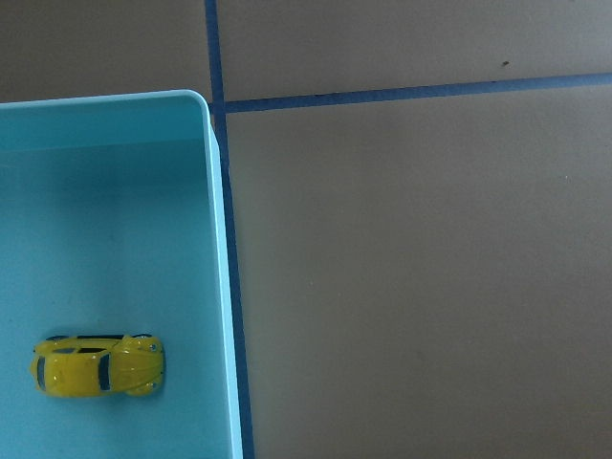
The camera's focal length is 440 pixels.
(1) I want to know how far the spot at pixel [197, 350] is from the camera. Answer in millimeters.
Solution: The camera is 390 millimeters from the spot at pixel [197, 350].
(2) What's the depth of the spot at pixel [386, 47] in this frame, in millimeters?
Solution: Depth: 394 millimeters.
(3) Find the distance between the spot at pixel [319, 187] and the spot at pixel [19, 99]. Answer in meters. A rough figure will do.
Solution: Approximately 0.27 meters.
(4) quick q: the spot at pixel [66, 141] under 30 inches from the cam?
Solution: yes
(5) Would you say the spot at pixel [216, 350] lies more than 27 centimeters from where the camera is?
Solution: yes
